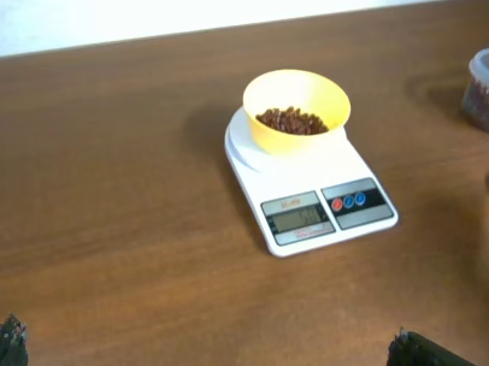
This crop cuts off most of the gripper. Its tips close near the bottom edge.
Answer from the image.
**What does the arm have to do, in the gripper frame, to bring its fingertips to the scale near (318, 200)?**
4.5 inches right, 4.2 inches down and 12.7 inches forward

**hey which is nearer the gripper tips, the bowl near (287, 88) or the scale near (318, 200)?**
the scale

